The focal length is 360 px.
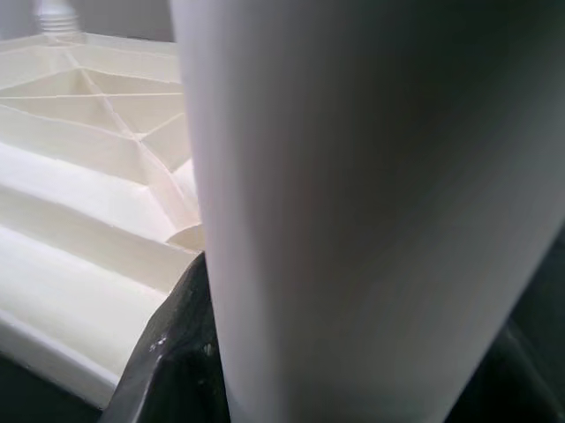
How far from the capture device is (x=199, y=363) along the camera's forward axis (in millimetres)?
58

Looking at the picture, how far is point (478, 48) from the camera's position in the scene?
0.119 ft

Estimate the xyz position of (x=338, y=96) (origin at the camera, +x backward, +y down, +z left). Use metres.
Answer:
(-0.040, -0.012, -0.006)

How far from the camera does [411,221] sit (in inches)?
1.79

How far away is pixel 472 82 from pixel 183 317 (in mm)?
56

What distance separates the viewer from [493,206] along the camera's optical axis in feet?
0.151

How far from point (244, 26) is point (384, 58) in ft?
0.052

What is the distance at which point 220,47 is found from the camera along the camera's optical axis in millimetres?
42

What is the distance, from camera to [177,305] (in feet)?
0.212

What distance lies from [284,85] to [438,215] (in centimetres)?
2.5

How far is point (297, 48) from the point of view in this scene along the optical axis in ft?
0.127

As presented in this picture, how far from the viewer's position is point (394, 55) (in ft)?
0.122

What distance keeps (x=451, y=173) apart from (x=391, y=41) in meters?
0.017

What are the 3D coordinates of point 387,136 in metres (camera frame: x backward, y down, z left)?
(-0.041, -0.008, -0.012)

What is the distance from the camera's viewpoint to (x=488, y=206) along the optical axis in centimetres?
4.6

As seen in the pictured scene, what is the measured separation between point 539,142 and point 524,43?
13 millimetres

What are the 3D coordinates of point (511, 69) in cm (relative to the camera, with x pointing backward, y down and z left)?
(-3.7, -1.5, -2.4)
